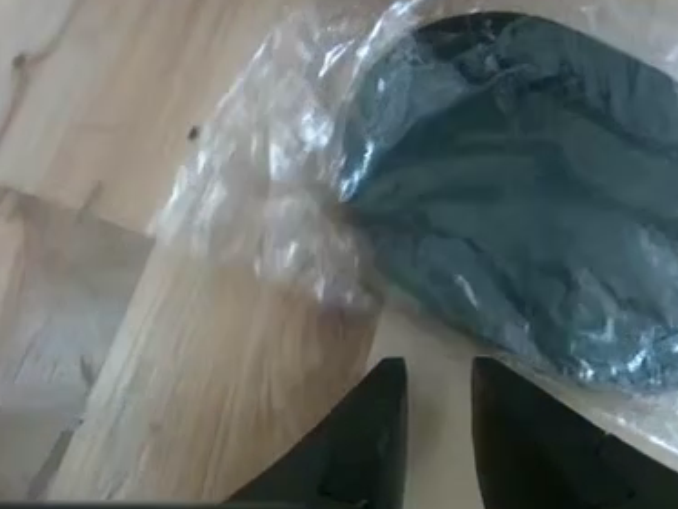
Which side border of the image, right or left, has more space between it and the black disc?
Left
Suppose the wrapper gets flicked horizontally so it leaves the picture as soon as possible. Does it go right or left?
Right
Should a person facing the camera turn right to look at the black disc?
No
